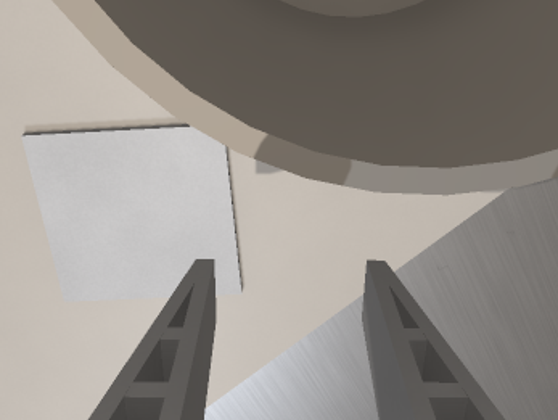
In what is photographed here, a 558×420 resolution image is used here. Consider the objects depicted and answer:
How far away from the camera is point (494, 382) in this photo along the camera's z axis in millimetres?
190

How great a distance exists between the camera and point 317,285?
0.17 meters

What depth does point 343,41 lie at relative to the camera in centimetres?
10.7

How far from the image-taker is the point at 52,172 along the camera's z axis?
6.06 inches

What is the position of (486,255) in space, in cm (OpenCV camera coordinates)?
(5.9, 1.3, 16.7)

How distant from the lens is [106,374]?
0.19 m

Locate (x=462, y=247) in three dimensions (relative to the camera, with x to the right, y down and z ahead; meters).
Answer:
(0.052, 0.010, 0.166)

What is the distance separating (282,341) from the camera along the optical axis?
182mm

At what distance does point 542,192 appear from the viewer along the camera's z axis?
15.7 cm

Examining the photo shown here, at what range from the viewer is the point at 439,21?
109mm

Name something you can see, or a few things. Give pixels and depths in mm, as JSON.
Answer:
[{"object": "tile", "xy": [134, 210], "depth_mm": 159}]
